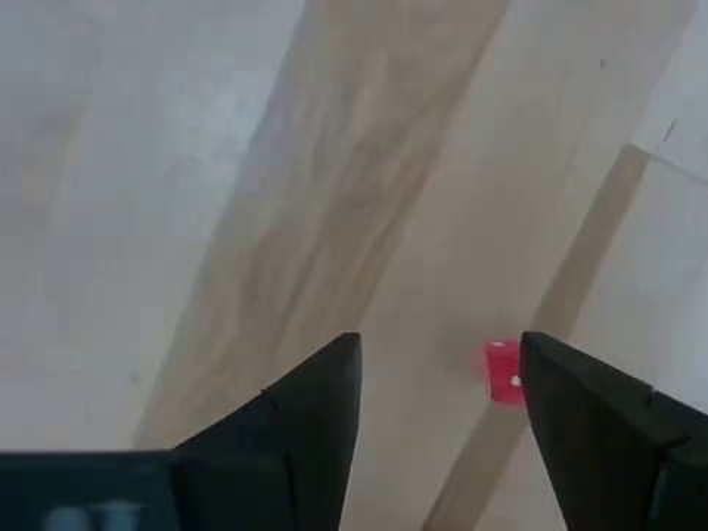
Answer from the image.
Query: Estimate the camera's range to the tiny pink die at (x=502, y=370). (Unit: inches)
Result: 5.2 inches.
Query: What's the distance from my viewpoint to pixel (x=606, y=251) (inches)?
Result: 4.9 inches.
Query: Of pixel (x=93, y=375) and pixel (x=412, y=108), which sits deeper in the scene?
Result: Pixel (x=93, y=375).
Query: Tell me how far into the scene pixel (x=151, y=306) sits, measured from the camera. (Unit: inches)
Result: 5.5 inches.
